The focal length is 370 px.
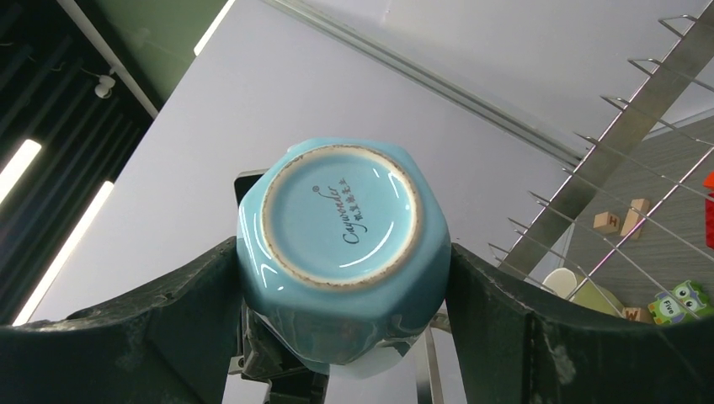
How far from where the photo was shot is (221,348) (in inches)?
4.61

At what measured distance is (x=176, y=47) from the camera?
1803 mm

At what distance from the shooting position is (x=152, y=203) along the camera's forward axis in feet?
2.409

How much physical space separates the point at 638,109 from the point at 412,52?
0.647 metres

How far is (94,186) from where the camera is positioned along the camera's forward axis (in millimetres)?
2432

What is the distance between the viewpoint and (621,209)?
715 millimetres

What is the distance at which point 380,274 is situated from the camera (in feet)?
0.353

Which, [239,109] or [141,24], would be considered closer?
[239,109]

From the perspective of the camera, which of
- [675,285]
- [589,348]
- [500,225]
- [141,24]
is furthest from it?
[141,24]

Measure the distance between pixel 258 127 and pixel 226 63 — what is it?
165mm

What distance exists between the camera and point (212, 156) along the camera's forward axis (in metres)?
0.773

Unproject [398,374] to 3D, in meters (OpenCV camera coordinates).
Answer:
(0.098, 0.357, 0.773)

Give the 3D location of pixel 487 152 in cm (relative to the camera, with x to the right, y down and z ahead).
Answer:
(33.3, -13.3, 90.1)

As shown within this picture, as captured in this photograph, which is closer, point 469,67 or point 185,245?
point 185,245

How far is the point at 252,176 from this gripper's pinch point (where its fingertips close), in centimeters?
17.6

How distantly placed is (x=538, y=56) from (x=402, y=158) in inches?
28.53

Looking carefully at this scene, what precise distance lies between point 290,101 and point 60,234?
229.2cm

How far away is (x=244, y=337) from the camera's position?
0.238 metres

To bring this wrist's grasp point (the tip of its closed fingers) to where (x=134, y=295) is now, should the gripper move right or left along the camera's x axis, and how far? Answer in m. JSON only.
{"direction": "left", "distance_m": 0.051}

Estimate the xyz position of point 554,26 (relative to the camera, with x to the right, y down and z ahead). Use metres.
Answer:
(0.357, -0.319, 0.637)

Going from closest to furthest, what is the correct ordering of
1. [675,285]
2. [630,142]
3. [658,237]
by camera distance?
[630,142] → [675,285] → [658,237]

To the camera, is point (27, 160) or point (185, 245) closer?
point (185, 245)

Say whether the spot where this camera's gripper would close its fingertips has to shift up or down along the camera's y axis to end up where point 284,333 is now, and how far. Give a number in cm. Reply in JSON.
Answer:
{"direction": "down", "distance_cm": 2.3}

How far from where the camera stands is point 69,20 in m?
1.884

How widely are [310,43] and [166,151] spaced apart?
40.8 cm

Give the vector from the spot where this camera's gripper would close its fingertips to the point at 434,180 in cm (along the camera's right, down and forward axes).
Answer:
(19.5, -7.9, 71.2)

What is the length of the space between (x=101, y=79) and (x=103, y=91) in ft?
0.212
